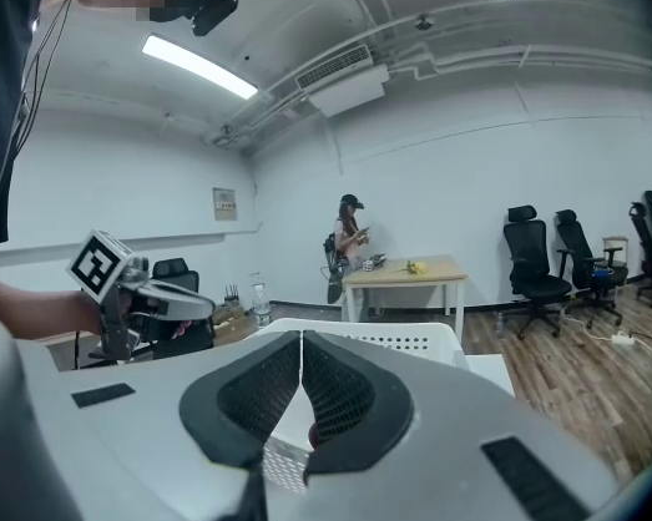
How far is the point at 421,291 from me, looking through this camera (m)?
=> ~2.31 metres
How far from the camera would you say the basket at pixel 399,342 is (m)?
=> ~0.34 metres
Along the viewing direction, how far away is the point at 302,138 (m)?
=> ~2.67 metres
